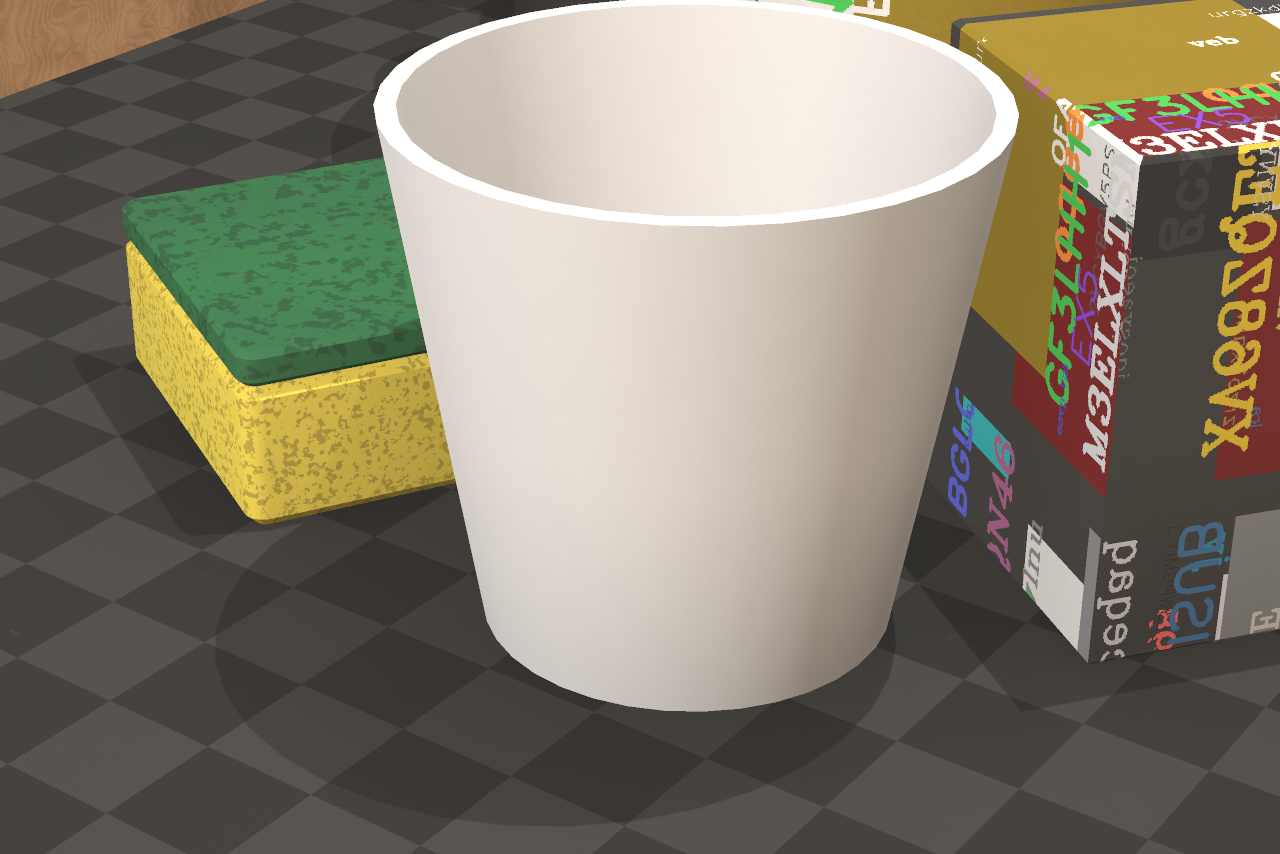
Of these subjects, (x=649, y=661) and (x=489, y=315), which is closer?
(x=489, y=315)

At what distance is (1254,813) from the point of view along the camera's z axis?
336 mm

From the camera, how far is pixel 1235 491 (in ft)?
1.179

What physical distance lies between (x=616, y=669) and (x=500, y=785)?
25mm

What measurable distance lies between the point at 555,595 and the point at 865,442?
49 mm

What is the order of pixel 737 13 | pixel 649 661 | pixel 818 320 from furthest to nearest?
pixel 737 13 → pixel 649 661 → pixel 818 320

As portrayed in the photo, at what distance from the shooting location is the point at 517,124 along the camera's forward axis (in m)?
0.378

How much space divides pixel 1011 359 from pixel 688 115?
62mm

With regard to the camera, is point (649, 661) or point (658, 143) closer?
point (649, 661)

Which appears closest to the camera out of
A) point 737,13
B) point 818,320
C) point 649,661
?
point 818,320

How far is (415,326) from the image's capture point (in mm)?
397

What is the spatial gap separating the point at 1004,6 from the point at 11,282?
19.3cm

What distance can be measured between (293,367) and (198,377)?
1.11 inches

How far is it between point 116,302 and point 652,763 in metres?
0.178

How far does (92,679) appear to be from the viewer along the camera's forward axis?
36.3 cm

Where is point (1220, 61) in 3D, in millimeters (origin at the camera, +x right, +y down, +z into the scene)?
(83, -52, 363)

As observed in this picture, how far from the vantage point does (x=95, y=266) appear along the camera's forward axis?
0.490m

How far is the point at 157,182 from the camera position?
1.731ft

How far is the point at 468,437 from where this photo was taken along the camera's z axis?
13.70 inches

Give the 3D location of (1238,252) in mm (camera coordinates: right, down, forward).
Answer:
(80, -23, 341)

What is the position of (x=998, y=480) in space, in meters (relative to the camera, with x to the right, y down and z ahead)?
(0.054, 0.008, 0.387)

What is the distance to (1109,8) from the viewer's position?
384mm

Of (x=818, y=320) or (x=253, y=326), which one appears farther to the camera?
(x=253, y=326)
